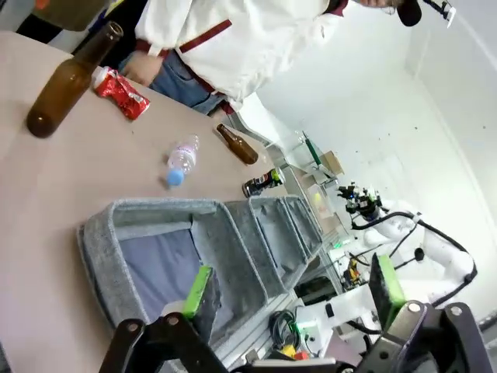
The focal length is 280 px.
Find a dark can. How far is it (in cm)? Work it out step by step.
Pixel: (272, 179)
Edges: (244, 192), (282, 174)
Size in pixels = sqrt((282 - 244)^2 + (192 - 174)^2) = 42 px
True size ≈ 12.9 cm
Depth = focal length * true size / size in pixels = 280 * 12.9 / 42 = 86.0 cm
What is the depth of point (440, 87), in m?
2.668
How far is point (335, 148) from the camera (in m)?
3.715
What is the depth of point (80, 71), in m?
0.280
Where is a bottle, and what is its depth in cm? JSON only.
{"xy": [70, 81], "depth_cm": 27.8}
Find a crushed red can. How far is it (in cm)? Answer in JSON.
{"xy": [111, 85], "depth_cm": 47.3}
